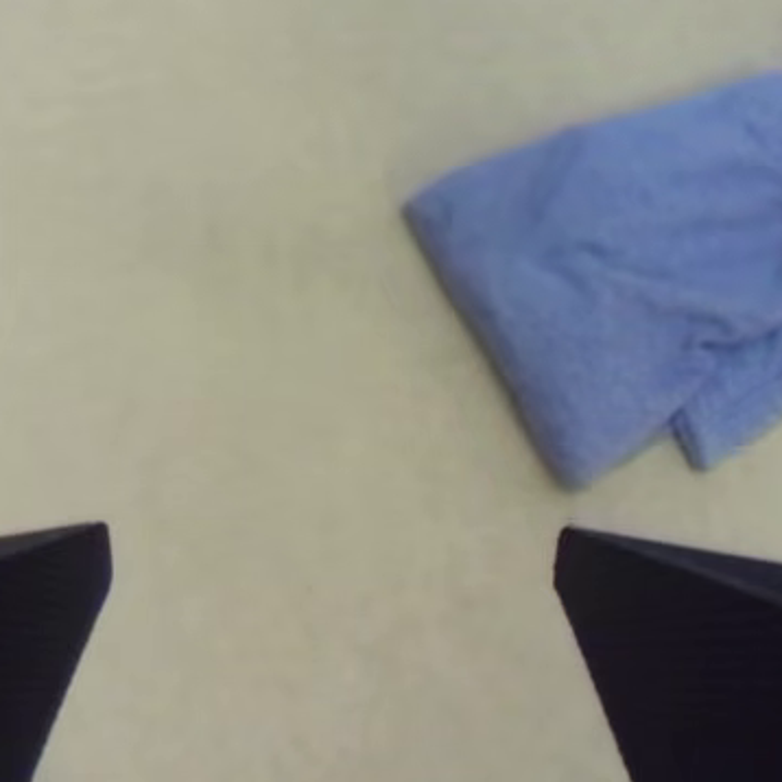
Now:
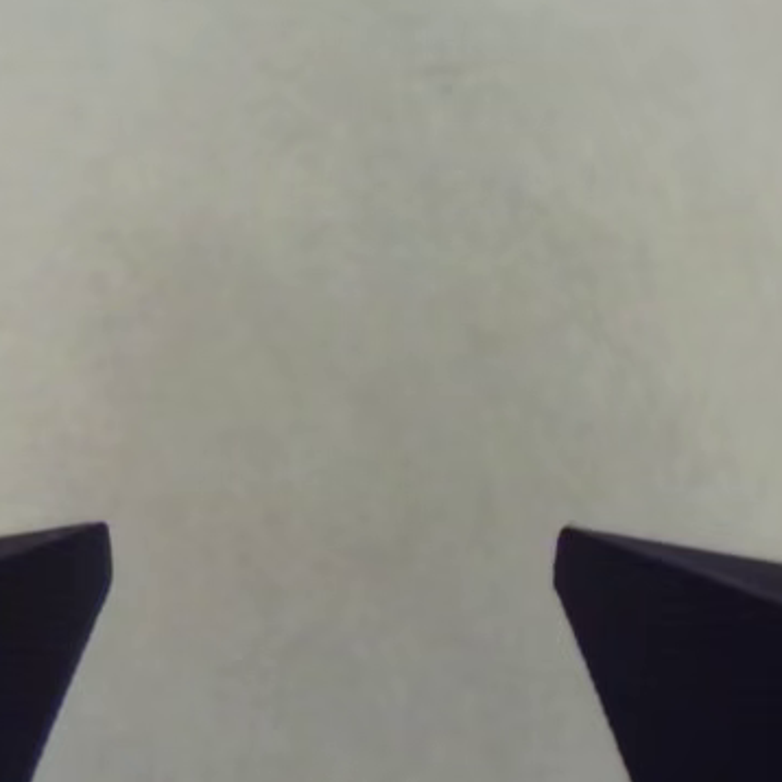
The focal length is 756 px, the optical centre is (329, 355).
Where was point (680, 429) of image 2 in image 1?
hidden
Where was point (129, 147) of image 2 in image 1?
[179, 438]
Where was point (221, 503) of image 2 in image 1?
[258, 727]
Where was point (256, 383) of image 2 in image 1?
[286, 638]
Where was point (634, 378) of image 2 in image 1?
hidden
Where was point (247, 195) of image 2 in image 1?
[279, 483]
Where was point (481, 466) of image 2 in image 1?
[461, 696]
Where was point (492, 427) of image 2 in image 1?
[471, 666]
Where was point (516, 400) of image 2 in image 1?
[492, 644]
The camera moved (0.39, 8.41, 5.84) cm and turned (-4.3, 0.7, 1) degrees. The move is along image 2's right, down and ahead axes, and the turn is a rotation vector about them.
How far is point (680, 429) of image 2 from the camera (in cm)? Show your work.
Same point in image 1: hidden, so can't triangulate
Estimated depth: about 26.2 cm
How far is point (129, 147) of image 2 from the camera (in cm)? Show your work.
Same point in image 1: (179, 438)
Lens distortion: too large to triangulate
Estimated depth: about 24.9 cm
